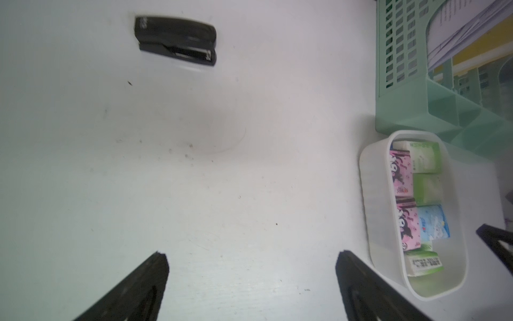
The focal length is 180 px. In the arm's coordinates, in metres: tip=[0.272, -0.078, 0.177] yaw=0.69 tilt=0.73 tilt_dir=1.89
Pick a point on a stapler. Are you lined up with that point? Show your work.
Stapler: at (176, 40)
Going straight down, the gripper lands at: (217, 221)
Offset right in the image ≈ -0.066 m
Offset up in the image ≈ 0.220 m
Image right, in the arm's axes = (cos(yaw), sin(yaw)) = (cos(0.69), sin(0.69)) = (0.771, 0.637)
Image up, in the arm's axes = (-sin(yaw), cos(yaw)) = (-0.637, 0.771)
Move = offset right * image right + offset up * image up = -0.066 * (0.771, 0.637) + 0.220 * (-0.637, 0.771) = (-0.191, 0.128) m
Target = tip + move = (0.272, -0.078) + (-0.191, 0.128) = (0.081, 0.050) m
Length of the move = sqrt((-0.191)^2 + 0.128^2) = 0.230 m
Lined up (within 0.02 m)? 0.230 >= 0.02, so no
